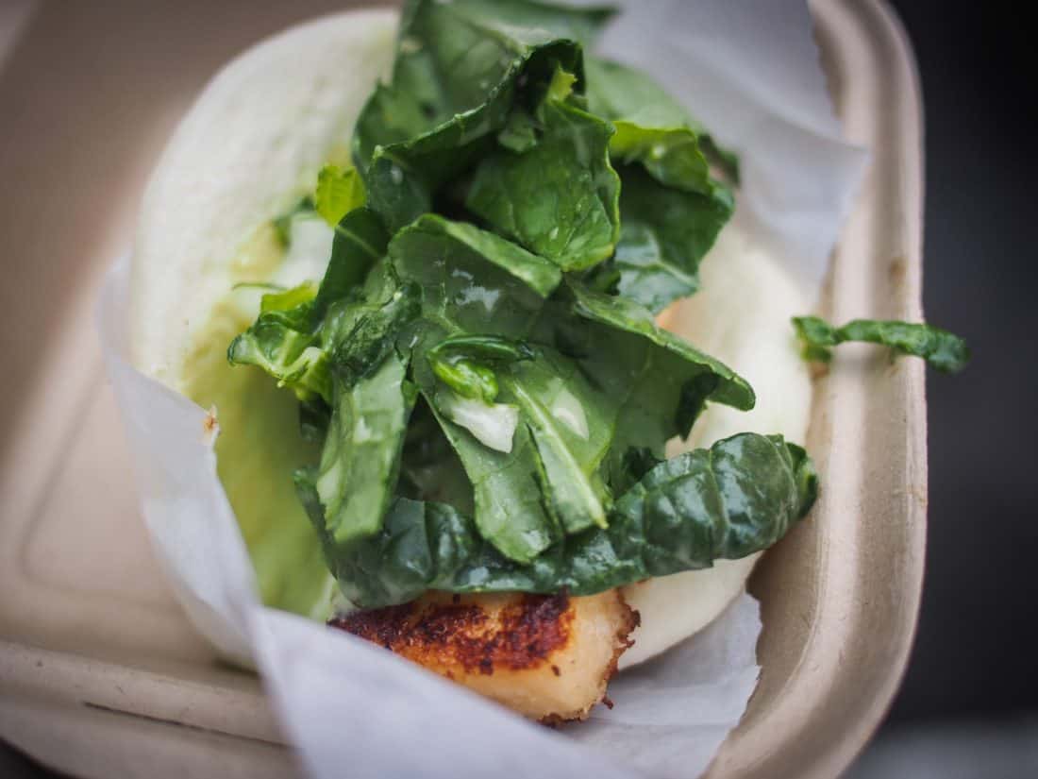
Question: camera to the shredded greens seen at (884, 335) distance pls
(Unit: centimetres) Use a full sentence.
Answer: The shredded greens seen at (884, 335) has a depth from the camera of 18.8 cm.

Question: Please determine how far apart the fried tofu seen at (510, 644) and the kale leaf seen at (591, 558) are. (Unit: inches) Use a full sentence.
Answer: The actual distance between the fried tofu seen at (510, 644) and the kale leaf seen at (591, 558) is close to 0.6 in.

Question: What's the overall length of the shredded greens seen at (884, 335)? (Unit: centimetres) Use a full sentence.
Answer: A ruler laid along the shredded greens seen at (884, 335) would read about 2.5 cm.

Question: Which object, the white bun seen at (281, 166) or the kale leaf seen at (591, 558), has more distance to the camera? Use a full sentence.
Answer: In terms of distance to the camera, between the white bun seen at (281, 166) and the kale leaf seen at (591, 558) the larger belongs to the white bun.

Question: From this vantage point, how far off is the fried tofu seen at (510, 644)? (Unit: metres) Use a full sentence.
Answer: The distance between the lens and the fried tofu seen at (510, 644) is 0.165 m.

